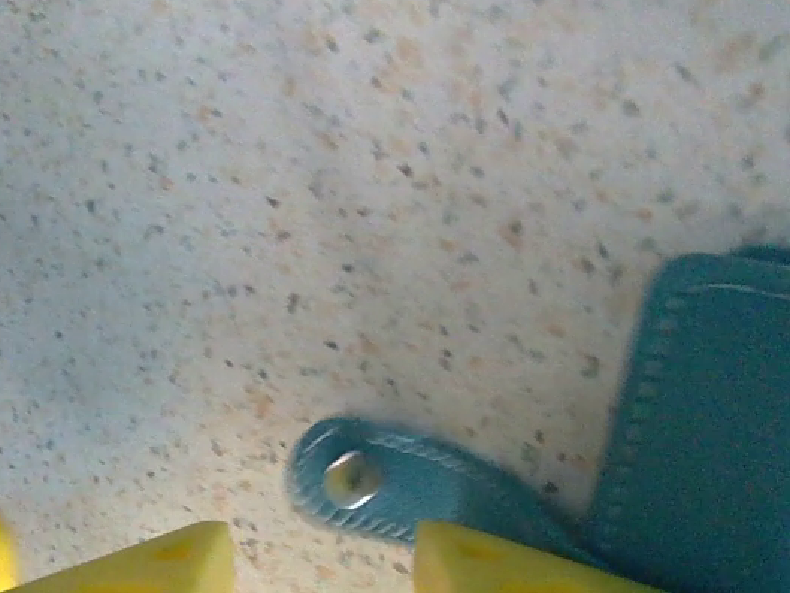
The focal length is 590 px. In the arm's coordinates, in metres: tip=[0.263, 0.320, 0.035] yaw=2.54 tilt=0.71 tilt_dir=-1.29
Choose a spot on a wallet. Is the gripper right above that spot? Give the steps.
Wallet: at (716, 402)
Going straight down, the gripper lands at: (390, 508)
Gap right in the picture: about 0.052 m
Gap up in the picture: about 0.026 m
Picture right, in the arm's axes = (cos(yaw), sin(yaw)) = (cos(2.54), sin(2.54)) = (-0.824, 0.566)
Picture up, in the arm's axes = (-sin(yaw), cos(yaw)) = (-0.566, -0.824)
Move = gap right * picture right + gap up * picture up = 0.052 * (-0.824, 0.566) + 0.026 * (-0.566, -0.824) = (-0.058, 0.008) m
New position = tip + move = (0.263, 0.320) + (-0.058, 0.008) = (0.205, 0.328) m
Length of the move = sqrt((-0.058)^2 + 0.008^2) = 0.059 m
Lined up (within 0.02 m)? 0.059 >= 0.02, so no
